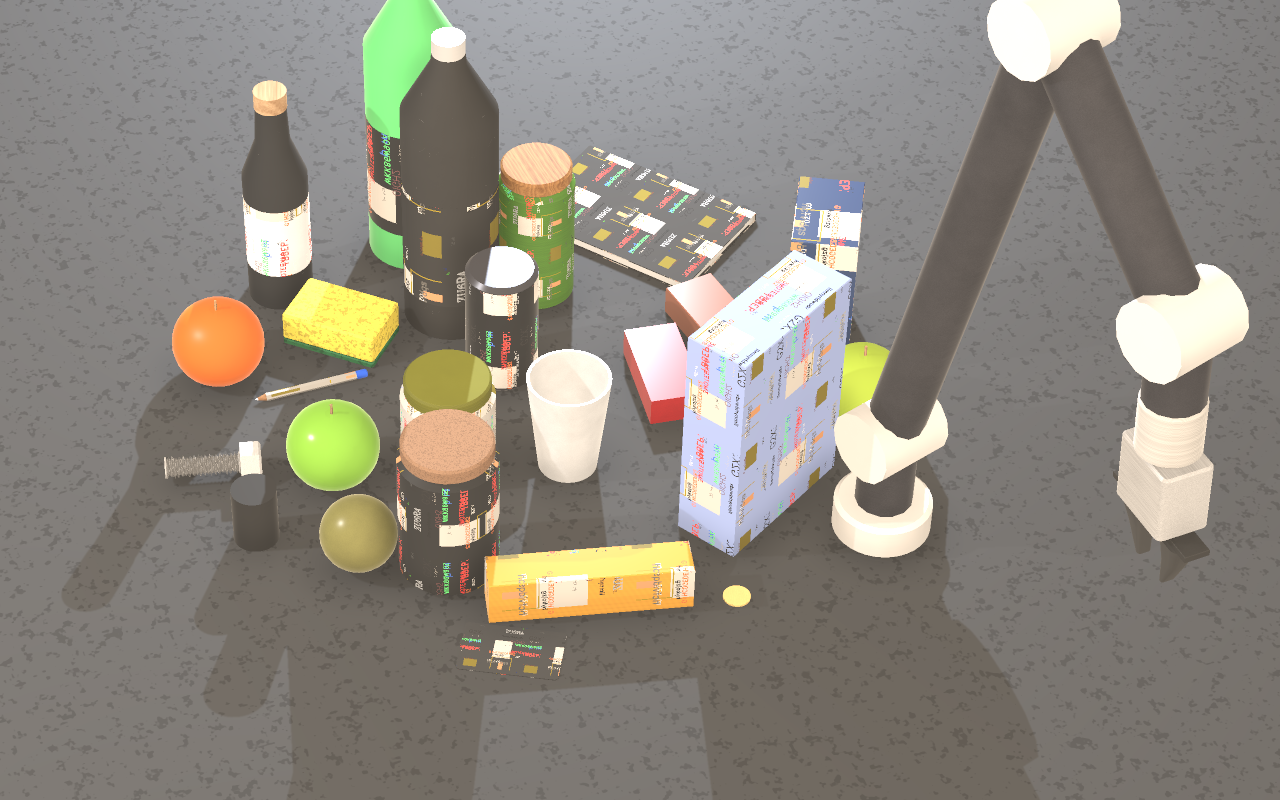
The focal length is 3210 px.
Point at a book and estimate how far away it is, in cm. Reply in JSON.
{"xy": [650, 219], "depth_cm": 308.5}
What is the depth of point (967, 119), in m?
3.234
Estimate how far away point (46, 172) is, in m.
3.127
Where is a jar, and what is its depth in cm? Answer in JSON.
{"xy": [540, 214], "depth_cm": 291.3}
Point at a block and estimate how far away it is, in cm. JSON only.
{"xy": [658, 369], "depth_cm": 289.9}
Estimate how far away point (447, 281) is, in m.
2.914
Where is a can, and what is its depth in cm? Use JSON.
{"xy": [502, 313], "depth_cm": 284.5}
